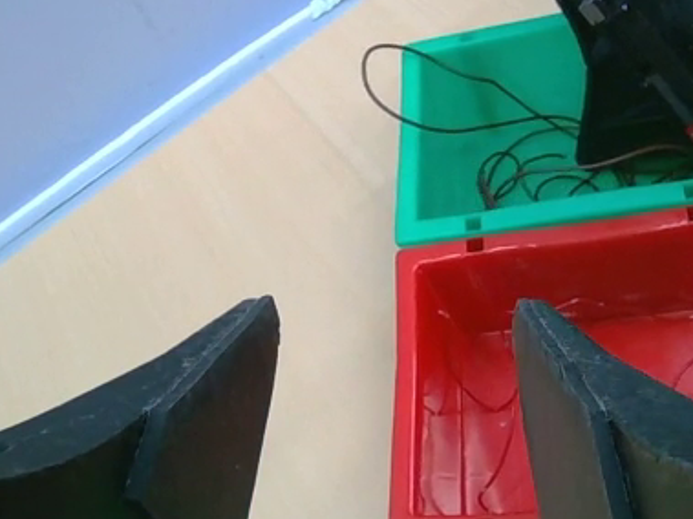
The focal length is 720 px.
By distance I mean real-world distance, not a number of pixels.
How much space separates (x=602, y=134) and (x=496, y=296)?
0.10 m

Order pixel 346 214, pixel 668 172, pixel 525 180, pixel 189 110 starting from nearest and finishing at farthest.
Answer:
pixel 668 172, pixel 525 180, pixel 346 214, pixel 189 110

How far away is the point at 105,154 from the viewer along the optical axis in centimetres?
53.1

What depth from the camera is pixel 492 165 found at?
0.39 meters

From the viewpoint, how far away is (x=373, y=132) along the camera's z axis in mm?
449

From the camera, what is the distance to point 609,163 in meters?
0.35

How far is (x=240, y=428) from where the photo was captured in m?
0.12

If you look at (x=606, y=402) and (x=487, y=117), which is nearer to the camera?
(x=606, y=402)

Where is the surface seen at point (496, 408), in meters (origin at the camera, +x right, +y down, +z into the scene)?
(0.070, 0.069, 0.330)

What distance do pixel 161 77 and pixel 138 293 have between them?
165mm

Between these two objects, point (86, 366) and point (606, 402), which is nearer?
point (606, 402)

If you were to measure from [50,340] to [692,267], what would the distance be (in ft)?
1.23

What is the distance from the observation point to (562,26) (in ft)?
1.11

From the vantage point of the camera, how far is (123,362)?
43.3 centimetres

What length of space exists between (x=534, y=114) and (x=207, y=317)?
8.67 inches

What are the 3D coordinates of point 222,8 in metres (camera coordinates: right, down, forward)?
(-0.087, -0.177, 0.508)

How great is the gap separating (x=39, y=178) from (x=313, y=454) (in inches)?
11.87

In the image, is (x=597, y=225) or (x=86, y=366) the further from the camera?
(x=86, y=366)

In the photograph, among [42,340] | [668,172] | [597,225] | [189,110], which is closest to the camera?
[597,225]

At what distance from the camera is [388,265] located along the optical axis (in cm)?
39.8

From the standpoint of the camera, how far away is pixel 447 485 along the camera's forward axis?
0.934ft

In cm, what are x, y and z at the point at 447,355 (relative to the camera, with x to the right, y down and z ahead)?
(4.5, 4.2, 31.7)

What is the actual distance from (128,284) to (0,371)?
0.09m
